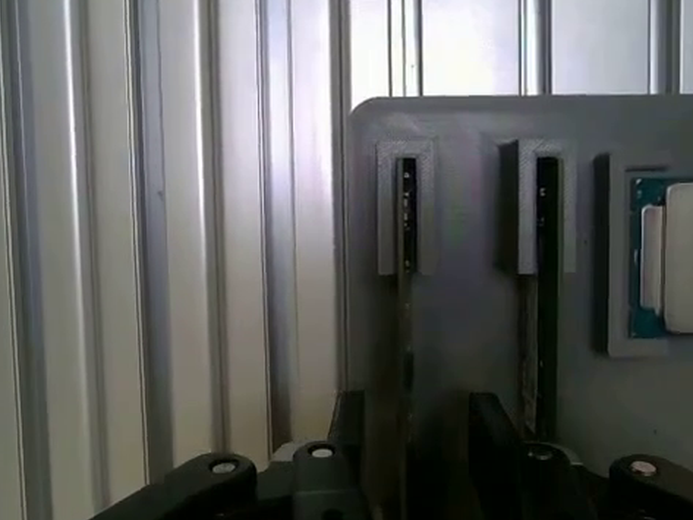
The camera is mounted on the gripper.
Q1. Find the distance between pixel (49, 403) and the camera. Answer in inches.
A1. The camera is separated from pixel (49, 403) by 7.6 inches.

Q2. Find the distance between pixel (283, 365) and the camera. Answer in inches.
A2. The camera is separated from pixel (283, 365) by 7.5 inches.

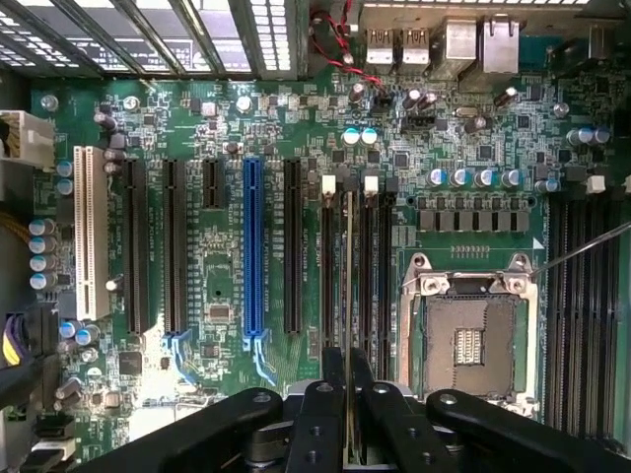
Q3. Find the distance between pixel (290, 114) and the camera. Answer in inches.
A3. The camera is separated from pixel (290, 114) by 8.1 inches.

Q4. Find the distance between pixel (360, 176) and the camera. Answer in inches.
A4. The camera is separated from pixel (360, 176) by 8.1 inches.

